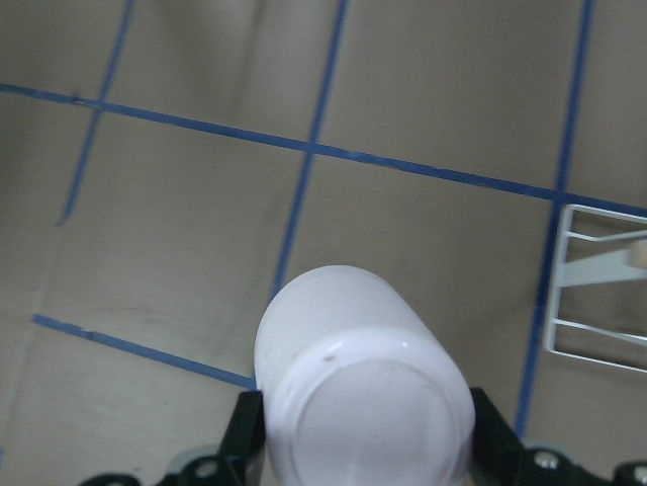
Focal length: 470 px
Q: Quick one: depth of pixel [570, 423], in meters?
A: Maybe 0.40 m.
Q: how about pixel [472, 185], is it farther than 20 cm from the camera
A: yep
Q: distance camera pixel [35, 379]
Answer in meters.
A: 0.49 m.
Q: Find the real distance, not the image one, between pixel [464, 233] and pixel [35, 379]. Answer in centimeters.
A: 46 cm
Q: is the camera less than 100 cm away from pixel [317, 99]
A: yep
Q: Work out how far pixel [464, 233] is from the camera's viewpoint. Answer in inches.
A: I'd estimate 17 in.
